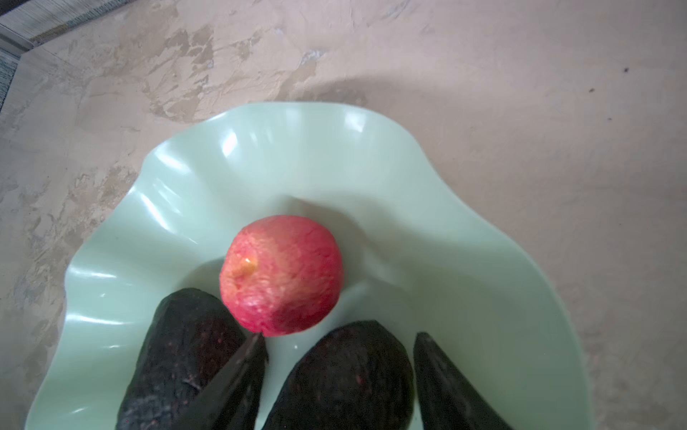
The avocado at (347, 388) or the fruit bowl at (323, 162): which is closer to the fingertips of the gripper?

the avocado

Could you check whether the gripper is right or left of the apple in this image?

right

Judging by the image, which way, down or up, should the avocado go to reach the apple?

up

